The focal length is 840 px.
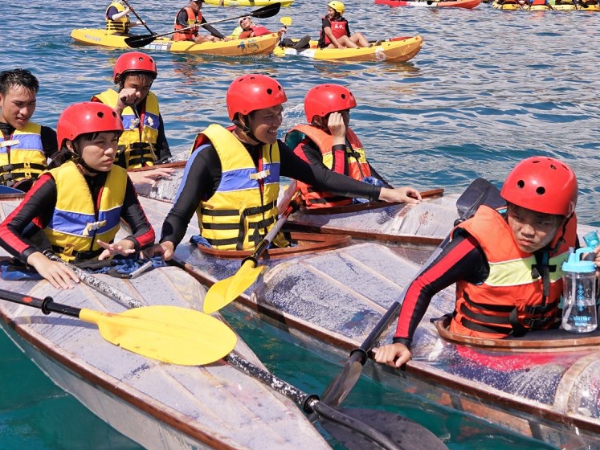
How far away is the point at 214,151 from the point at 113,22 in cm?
2148

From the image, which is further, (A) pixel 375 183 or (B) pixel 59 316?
(A) pixel 375 183

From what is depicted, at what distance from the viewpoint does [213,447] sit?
488 cm

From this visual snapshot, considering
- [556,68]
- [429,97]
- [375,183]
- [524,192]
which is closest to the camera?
[524,192]

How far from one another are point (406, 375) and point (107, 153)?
2875mm

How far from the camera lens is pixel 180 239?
7256 mm

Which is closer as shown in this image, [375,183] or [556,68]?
[375,183]

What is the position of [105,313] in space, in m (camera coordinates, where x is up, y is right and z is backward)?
(-0.63, -1.43, -6.33)

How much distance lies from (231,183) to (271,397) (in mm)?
2541

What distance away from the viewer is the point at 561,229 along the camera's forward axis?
563 cm

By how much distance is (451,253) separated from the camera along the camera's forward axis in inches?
221

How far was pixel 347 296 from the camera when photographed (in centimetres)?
709

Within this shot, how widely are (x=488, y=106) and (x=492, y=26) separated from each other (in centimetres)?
1986

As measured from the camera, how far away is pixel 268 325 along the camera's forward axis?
7.58 meters

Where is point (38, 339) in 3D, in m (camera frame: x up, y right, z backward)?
(-0.83, -1.95, -6.45)

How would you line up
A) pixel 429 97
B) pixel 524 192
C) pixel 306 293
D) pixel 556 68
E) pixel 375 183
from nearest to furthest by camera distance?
pixel 524 192 < pixel 306 293 < pixel 375 183 < pixel 429 97 < pixel 556 68

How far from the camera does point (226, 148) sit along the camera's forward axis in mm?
7238

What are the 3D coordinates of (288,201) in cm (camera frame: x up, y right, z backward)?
(25, -11, -835)

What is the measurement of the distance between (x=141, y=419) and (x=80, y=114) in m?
2.55

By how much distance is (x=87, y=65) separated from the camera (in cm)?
2456

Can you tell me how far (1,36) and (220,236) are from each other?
27180 mm

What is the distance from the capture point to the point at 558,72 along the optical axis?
23661mm

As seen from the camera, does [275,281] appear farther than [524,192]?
Yes
